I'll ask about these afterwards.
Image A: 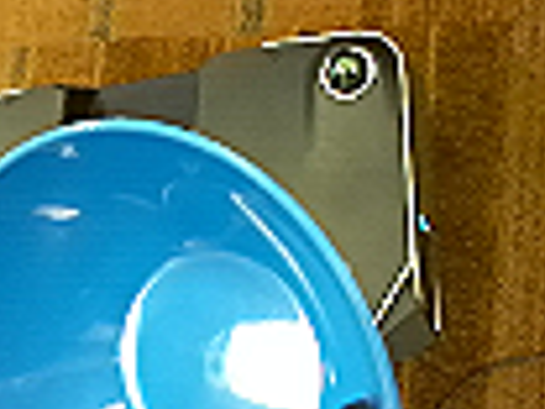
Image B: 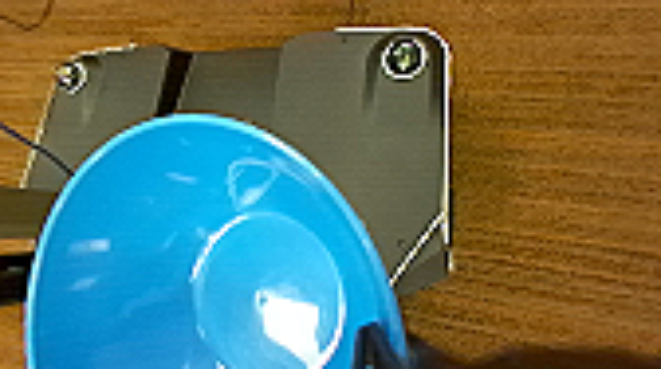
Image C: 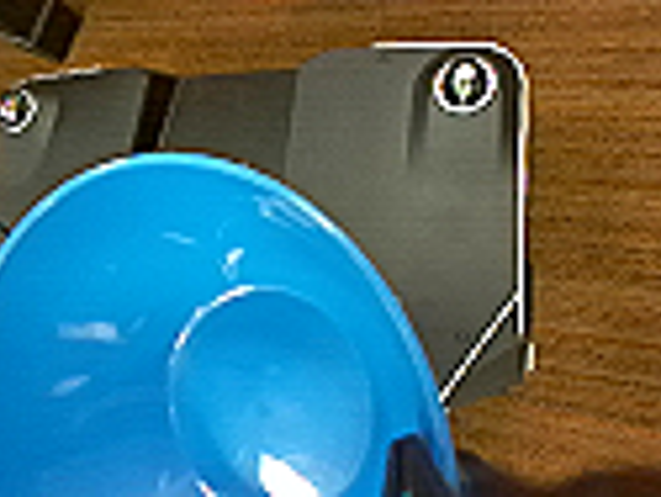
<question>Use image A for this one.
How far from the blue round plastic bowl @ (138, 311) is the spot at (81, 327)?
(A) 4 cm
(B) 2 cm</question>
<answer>(B)</answer>
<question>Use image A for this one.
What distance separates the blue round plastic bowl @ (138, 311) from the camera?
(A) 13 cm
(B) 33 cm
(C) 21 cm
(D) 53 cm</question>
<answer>(C)</answer>
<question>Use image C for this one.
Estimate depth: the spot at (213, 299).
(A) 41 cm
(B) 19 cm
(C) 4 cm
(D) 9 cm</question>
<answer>(B)</answer>
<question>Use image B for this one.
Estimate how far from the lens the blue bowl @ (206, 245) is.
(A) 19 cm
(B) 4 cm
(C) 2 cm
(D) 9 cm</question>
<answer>(A)</answer>
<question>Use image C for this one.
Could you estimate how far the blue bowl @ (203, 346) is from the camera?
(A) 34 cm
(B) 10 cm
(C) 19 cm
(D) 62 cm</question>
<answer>(C)</answer>
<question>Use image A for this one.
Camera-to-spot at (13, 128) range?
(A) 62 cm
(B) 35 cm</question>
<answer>(A)</answer>
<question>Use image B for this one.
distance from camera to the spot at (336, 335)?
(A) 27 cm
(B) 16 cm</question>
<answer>(B)</answer>
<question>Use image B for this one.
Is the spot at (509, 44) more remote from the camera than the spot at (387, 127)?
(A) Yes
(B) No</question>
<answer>(A)</answer>
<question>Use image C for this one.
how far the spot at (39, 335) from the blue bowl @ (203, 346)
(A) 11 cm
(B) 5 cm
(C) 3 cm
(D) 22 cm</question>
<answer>(B)</answer>
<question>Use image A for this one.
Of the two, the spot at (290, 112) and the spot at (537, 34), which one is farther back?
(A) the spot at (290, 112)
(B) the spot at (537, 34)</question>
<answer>(B)</answer>
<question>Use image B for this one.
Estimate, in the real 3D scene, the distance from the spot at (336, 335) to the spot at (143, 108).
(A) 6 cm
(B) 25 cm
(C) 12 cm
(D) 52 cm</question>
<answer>(D)</answer>
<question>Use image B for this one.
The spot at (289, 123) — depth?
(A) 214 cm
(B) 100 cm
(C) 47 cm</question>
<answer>(C)</answer>
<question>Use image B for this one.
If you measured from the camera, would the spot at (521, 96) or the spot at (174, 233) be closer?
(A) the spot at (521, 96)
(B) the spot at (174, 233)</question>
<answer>(B)</answer>
